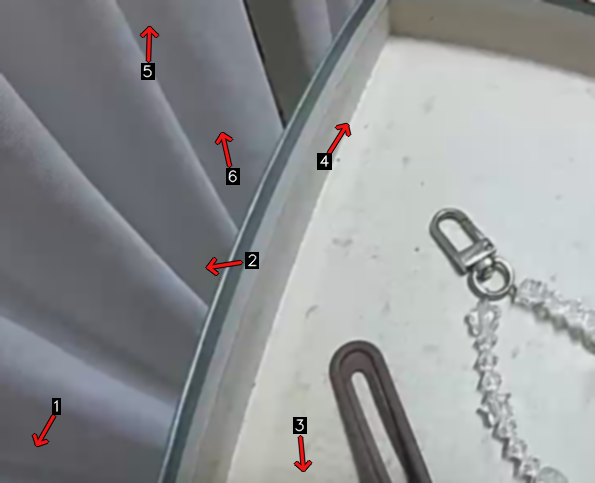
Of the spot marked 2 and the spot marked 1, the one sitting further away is the spot marked 2.
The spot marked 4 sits 0.18 m from the camera.
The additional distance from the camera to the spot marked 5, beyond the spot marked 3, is 0.20 m.
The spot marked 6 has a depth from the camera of 0.44 m.
